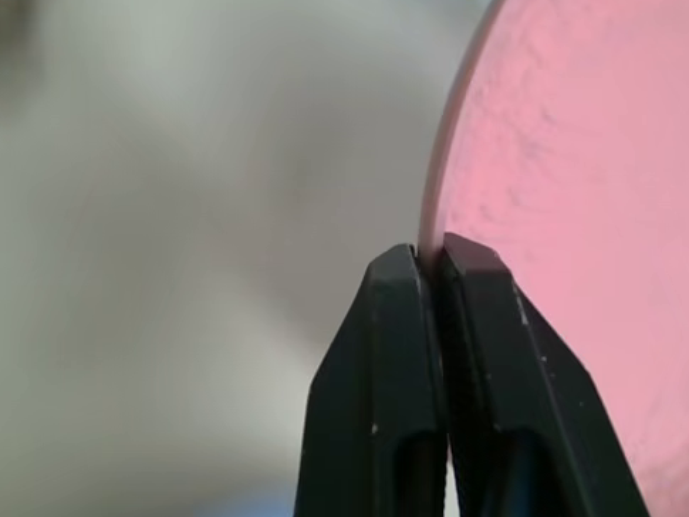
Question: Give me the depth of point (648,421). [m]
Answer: Looks like 0.152m.

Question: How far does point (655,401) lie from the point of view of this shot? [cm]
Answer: About 15.3cm.

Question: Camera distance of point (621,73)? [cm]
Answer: Roughly 13.1cm.

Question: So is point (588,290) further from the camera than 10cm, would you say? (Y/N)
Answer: Y

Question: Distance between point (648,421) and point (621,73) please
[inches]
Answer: Roughly 3.7in in a straight line.

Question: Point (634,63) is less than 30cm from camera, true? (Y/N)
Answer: Y

